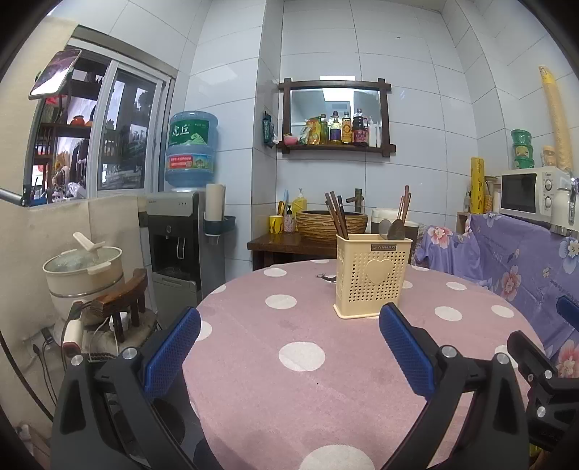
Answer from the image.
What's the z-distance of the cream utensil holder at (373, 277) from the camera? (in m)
0.388 metres
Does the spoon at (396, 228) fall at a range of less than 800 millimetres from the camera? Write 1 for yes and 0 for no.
1
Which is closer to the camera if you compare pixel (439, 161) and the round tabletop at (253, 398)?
the round tabletop at (253, 398)
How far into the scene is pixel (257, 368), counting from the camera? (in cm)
26.8 centimetres
